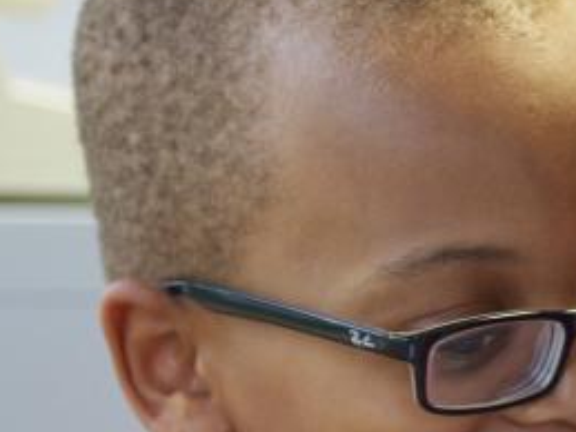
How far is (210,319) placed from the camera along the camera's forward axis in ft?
2.87

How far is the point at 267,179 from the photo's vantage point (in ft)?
2.77

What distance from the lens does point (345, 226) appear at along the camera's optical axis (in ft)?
2.72

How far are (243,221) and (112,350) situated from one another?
0.25ft

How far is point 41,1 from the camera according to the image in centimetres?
138

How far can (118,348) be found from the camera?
0.89 m

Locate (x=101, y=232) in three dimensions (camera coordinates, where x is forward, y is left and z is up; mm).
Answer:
(938, 68, -6)

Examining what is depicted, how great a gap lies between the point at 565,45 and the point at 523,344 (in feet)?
0.35

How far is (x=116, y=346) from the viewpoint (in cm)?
89

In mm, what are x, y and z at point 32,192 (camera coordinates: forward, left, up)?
(1284, 128, 12)

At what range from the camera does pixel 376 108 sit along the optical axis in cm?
83

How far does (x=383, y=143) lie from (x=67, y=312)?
1.42ft

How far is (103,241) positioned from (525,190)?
0.19m

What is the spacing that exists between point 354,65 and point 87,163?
0.14m

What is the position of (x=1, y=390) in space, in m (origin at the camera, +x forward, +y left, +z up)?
(1.23, 0.14, -0.08)

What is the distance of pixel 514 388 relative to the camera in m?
0.82

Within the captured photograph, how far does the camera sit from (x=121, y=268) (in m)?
0.92
